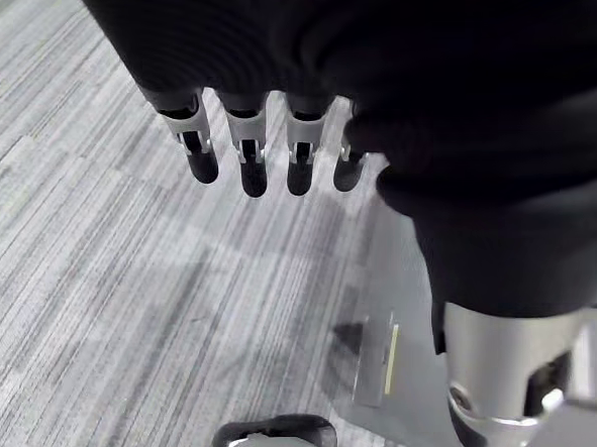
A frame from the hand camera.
Find the distance between the surface at [56, 263] and the camera. Report lengths in cm. Number only.
51.8
The surface at [80, 423] — depth (cm)? Number only.
44.0
how far away is the surface at [206, 127] from the camera in this shot
Report lengths in cm. Number only.
14.0
Less than 80 centimeters from the camera: is that where the grey floor at [102, 262] is? Return a boolean.
true
Compared with the surface at [50, 209], is the surface at [525, 378] closer to the camera? Return a boolean.
true
Estimate the distance between the camera and the surface at [226, 24]. Report lengths in cm. Number only.
5.1
What's the camera depth reading for the surface at [253, 234] (cm)? Number only.
58.2
